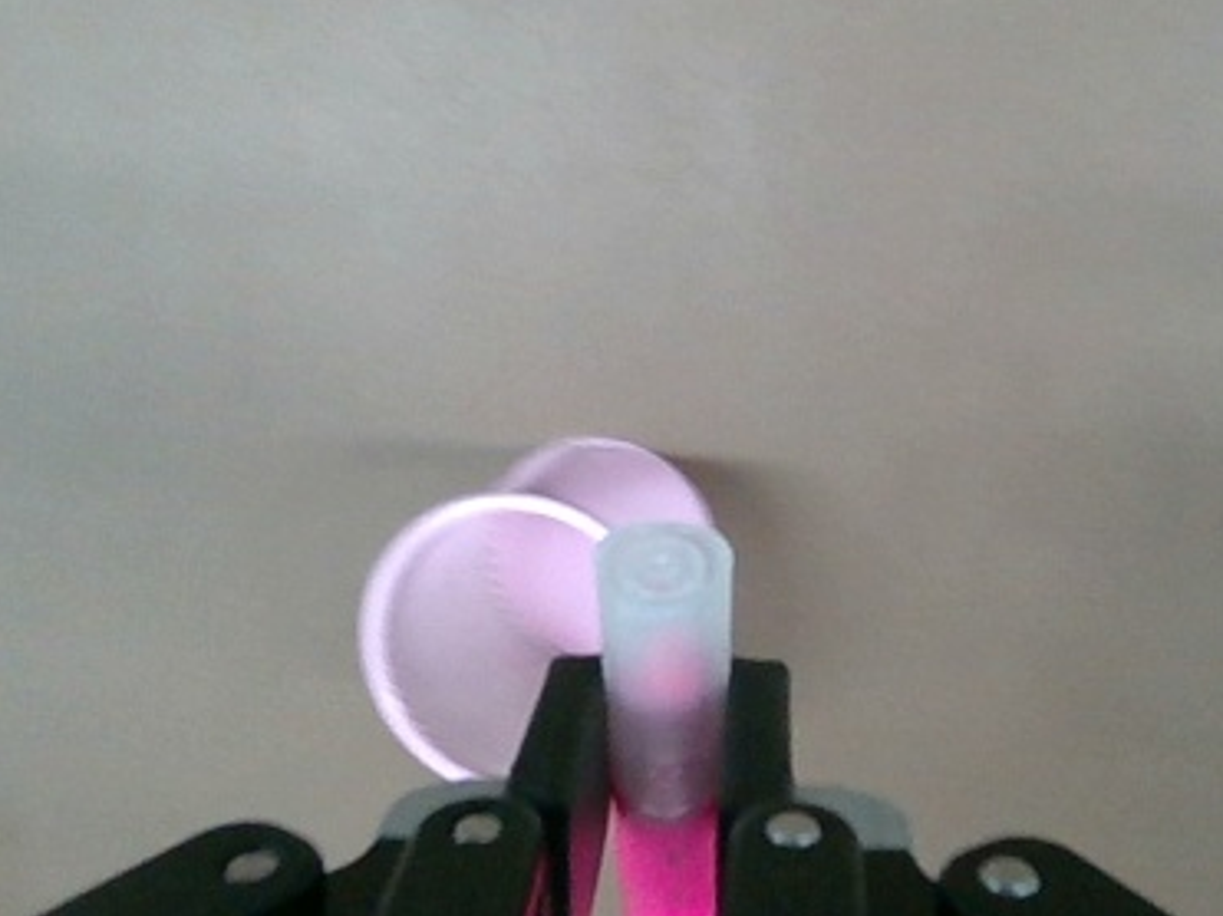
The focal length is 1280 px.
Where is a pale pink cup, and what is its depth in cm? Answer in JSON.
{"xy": [479, 624], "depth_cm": 42.7}
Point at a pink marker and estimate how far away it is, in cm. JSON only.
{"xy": [670, 637], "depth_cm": 14.1}
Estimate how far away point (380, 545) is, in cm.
46.4
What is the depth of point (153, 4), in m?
0.456
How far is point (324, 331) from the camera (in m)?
0.458
